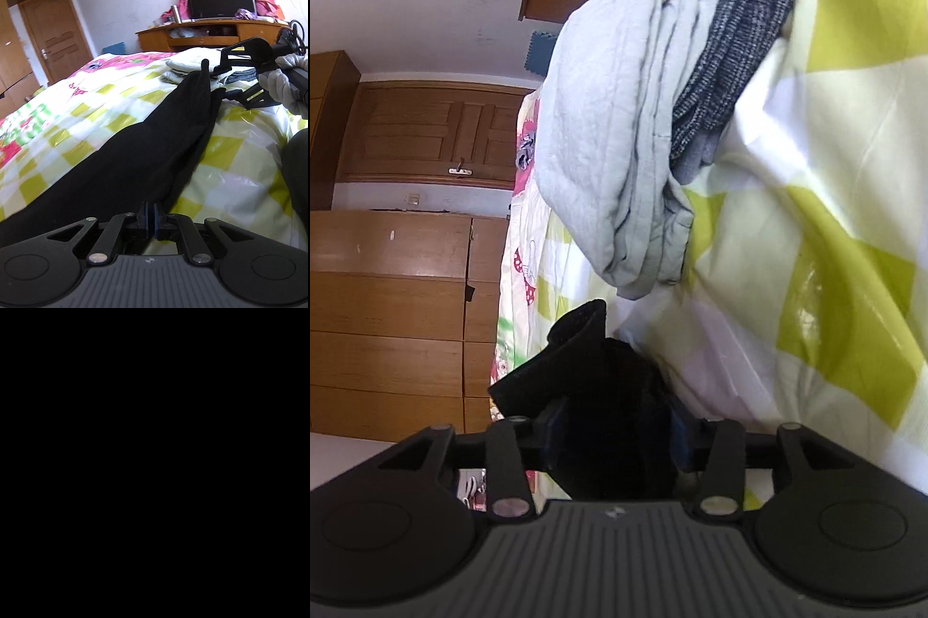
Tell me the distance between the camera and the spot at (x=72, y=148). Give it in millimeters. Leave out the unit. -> 333
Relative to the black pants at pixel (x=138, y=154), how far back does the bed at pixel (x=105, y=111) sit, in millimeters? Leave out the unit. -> 185
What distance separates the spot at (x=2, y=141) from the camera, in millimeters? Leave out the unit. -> 515
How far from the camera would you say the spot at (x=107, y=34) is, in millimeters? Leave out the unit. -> 2223
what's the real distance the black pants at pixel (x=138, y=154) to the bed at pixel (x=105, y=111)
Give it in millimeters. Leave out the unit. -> 236
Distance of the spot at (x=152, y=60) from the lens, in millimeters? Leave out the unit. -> 816
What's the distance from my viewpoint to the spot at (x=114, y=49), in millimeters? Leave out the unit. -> 2278
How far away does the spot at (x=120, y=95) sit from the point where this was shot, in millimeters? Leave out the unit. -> 472
